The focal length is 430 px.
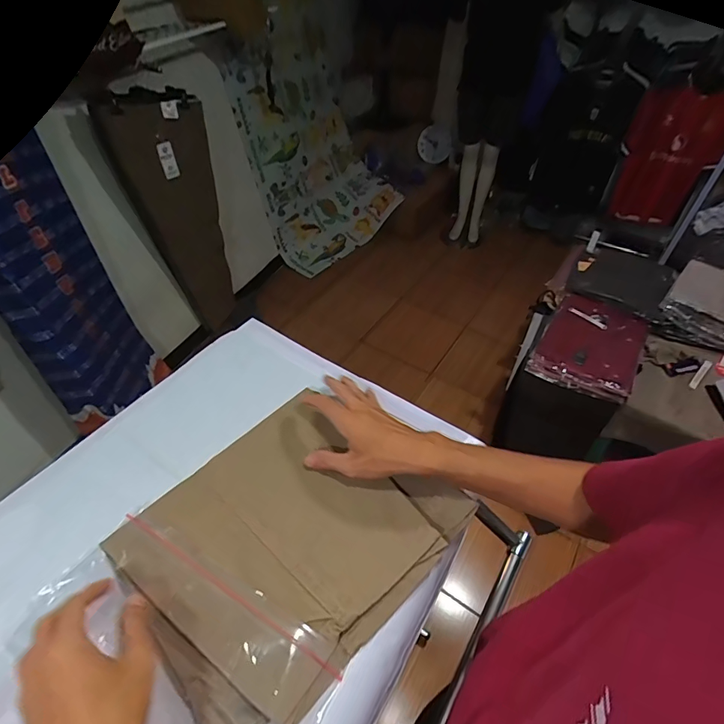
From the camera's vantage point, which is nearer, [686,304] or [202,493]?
[202,493]

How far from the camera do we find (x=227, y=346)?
66.3 cm

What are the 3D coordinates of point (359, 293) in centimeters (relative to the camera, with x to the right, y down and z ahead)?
(-1.2, -34.7, 215.4)

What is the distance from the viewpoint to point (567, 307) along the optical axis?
1415 mm

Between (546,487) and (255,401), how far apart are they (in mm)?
395

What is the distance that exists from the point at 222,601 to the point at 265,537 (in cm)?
7.0

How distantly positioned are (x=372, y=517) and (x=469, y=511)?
108mm

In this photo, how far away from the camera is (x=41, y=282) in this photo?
1.192 meters

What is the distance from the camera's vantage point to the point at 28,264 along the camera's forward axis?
46.03 inches

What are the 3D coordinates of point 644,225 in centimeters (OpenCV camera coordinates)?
(142.9, -68.8, 212.3)

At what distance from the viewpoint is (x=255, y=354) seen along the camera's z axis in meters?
0.654

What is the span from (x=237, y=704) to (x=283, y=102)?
7.904ft

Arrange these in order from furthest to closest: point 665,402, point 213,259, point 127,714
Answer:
1. point 213,259
2. point 665,402
3. point 127,714

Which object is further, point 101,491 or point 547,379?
point 547,379

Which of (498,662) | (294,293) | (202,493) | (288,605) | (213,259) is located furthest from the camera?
(294,293)

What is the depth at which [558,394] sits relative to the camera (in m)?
1.306

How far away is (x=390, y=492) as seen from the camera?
49.7 centimetres

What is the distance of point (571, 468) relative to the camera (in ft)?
1.479

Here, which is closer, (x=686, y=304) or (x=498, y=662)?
(x=498, y=662)

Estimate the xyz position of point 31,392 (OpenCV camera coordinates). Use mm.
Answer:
(-1101, 101, 1447)

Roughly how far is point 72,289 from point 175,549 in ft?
3.880

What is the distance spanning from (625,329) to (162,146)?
5.487 ft

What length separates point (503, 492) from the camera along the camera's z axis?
1.485 feet
